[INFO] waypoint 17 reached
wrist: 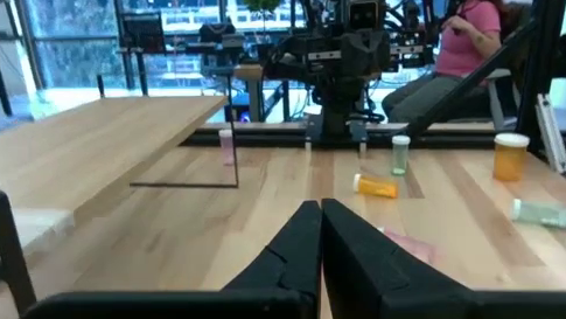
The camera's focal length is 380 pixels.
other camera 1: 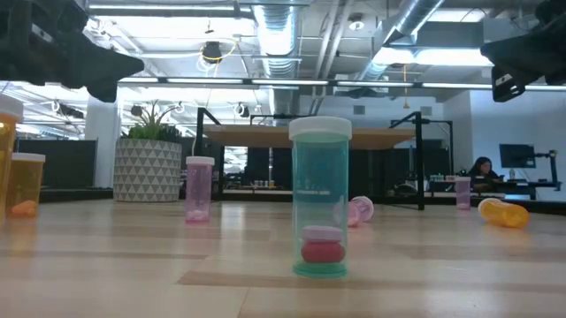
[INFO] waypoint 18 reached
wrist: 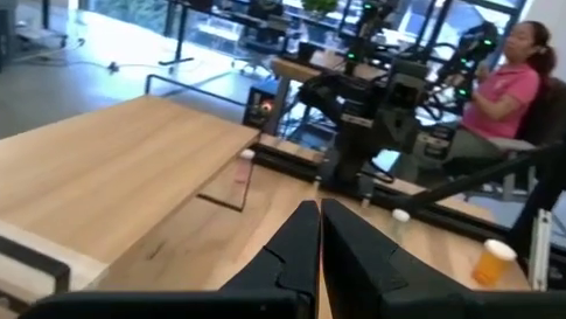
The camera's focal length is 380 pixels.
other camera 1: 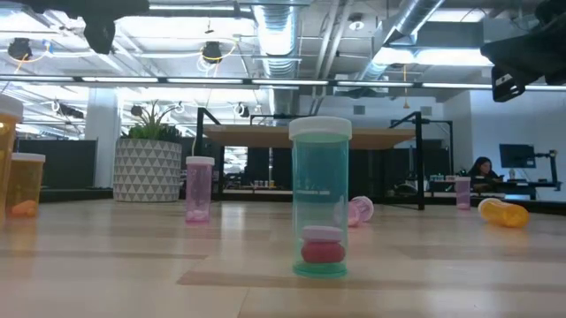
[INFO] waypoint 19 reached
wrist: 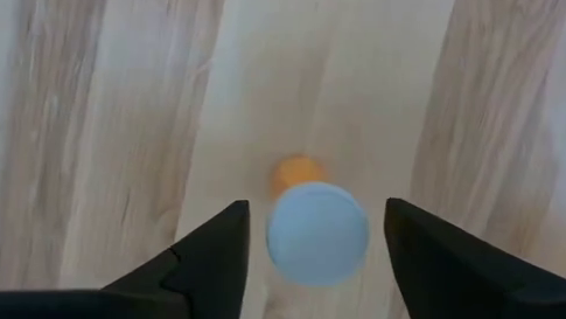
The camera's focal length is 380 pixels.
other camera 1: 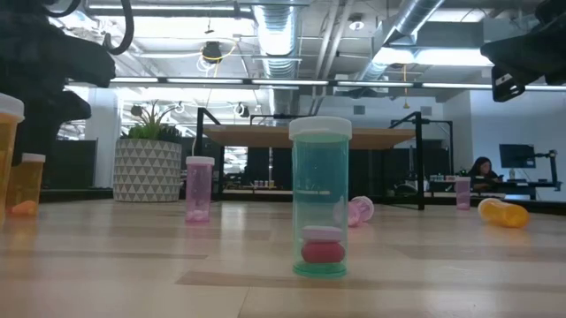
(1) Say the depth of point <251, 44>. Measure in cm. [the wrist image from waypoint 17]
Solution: 360.2 cm
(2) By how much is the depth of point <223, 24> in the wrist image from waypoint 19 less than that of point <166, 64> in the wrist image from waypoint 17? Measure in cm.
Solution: 405.8 cm
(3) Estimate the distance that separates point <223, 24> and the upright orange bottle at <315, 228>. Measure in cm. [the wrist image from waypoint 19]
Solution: 9.2 cm
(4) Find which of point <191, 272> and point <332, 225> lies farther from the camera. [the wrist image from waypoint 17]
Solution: Point <191, 272>
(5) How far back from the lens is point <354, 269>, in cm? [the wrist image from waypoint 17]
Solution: 7.1 cm
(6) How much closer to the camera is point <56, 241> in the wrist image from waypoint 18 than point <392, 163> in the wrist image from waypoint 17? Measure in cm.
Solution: 39.6 cm
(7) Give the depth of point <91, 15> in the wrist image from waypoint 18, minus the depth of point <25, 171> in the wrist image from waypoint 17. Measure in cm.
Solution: 433.6 cm
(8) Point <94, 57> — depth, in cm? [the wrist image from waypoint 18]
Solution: 386.0 cm
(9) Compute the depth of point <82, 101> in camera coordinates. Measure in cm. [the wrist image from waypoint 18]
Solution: 293.4 cm
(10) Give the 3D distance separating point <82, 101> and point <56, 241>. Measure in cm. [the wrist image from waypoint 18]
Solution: 305.6 cm
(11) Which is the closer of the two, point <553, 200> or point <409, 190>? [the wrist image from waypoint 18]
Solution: Point <553, 200>
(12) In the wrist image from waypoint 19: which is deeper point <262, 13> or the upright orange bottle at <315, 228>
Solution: Point <262, 13>
